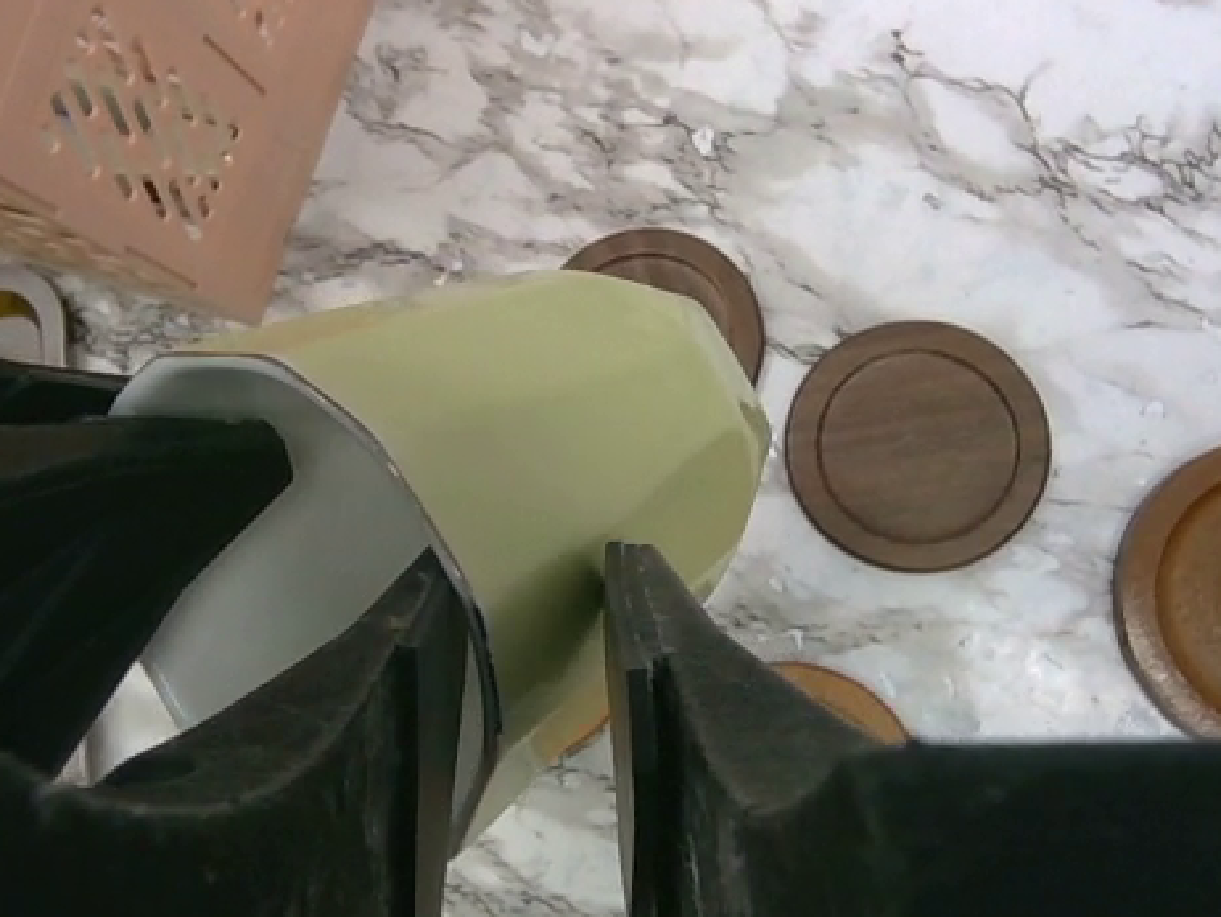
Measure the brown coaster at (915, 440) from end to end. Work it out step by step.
Real span ≈ 8.9 cm
Edge pixels: (786, 446), (1047, 446)
Span in pixels = 1047 − 786 = 261 px
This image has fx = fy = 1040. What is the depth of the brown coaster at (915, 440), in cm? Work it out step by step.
Distance from the camera = focal length × real span ÷ span in pixels = 1040 × 8.9 ÷ 261 = 35.5 cm
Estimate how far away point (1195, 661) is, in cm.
33.2
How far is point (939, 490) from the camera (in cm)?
36.1
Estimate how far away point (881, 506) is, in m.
0.36
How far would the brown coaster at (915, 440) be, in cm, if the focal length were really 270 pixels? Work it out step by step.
Distance from the camera = focal length × real span ÷ span in pixels = 270 × 8.9 ÷ 261 = 9.2 cm
